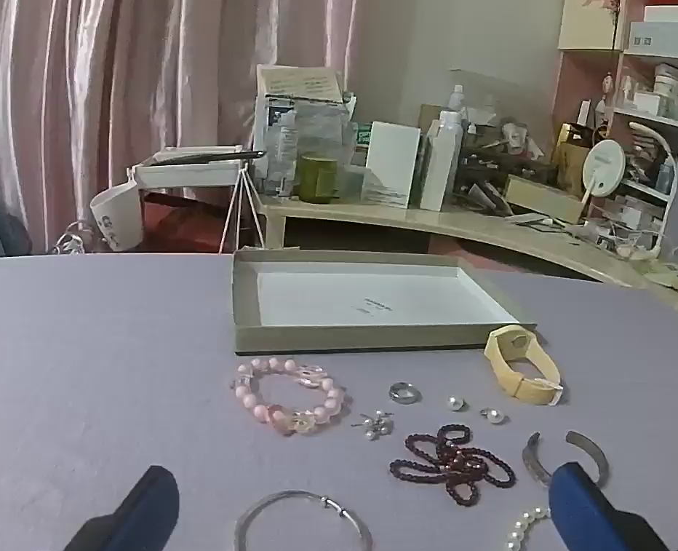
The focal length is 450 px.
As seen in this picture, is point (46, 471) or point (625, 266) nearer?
point (46, 471)

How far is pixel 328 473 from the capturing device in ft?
0.823

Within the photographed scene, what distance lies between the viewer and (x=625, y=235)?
1003mm

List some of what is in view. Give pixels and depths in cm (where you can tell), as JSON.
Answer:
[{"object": "small ring", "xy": [405, 392]}, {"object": "shallow grey box tray", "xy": [369, 338], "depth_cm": 38.2}, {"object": "pink bead bracelet", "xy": [290, 397]}, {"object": "thin silver bangle", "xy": [303, 546]}, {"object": "lilac table", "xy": [5, 439], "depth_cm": 23.2}]

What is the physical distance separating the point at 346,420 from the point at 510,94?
1270 millimetres

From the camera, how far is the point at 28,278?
47.4 centimetres

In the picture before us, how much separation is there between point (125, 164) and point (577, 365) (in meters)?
1.126

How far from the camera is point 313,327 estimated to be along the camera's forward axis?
0.366 metres

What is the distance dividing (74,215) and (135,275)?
0.796 meters

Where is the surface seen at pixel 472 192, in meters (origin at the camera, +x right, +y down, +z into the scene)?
(0.342, -0.223, 1.117)

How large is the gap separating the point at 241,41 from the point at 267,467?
3.755 ft

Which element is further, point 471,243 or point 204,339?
point 471,243

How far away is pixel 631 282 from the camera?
0.773 m

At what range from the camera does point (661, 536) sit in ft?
0.659

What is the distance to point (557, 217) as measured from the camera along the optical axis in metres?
1.104

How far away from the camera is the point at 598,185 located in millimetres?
1060

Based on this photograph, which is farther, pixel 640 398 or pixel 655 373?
pixel 655 373

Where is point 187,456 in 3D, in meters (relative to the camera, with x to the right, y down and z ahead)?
(-0.097, 0.109, 0.251)
